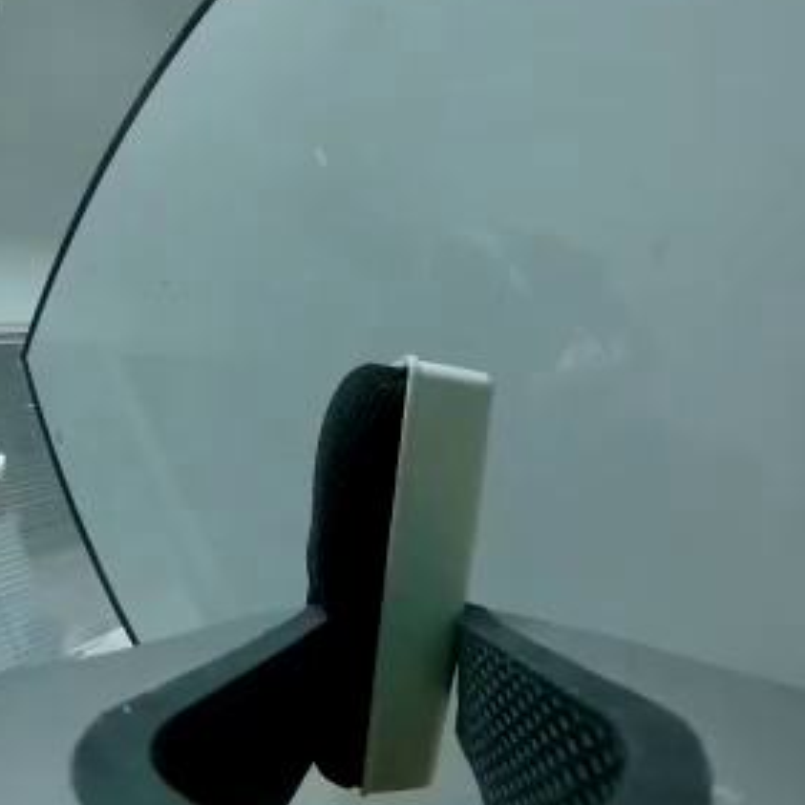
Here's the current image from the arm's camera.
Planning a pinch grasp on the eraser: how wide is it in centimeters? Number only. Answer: 3.6
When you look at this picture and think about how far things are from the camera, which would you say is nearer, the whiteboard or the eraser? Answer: eraser
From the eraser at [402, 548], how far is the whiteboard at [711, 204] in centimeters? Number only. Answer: 24.2
